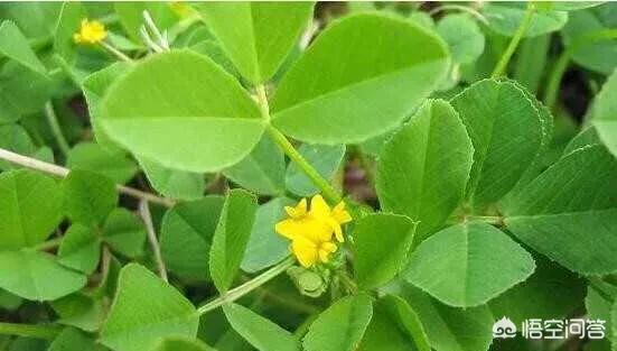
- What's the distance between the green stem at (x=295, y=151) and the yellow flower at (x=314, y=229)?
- 12 millimeters
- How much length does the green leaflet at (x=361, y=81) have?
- 20 millimeters
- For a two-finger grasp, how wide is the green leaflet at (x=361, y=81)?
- 13 millimeters
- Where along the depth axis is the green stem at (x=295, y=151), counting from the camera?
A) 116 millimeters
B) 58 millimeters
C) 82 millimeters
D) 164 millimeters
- D)
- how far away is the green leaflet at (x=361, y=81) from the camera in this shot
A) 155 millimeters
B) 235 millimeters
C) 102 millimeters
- A)
